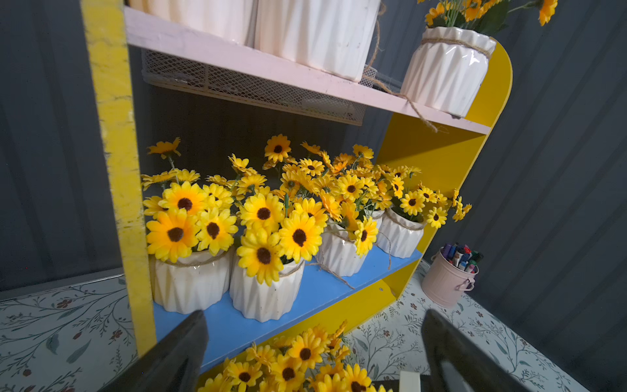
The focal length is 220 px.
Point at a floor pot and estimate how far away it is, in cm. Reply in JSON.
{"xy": [447, 70], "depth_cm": 25.6}
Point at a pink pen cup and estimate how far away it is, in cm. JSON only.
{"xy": [447, 281], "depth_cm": 55.2}
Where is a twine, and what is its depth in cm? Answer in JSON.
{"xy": [451, 41], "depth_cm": 25.1}
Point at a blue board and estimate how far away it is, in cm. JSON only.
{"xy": [233, 331], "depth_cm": 25.1}
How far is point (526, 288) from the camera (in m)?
0.59
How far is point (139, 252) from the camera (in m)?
0.13
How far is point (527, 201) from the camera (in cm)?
57.5
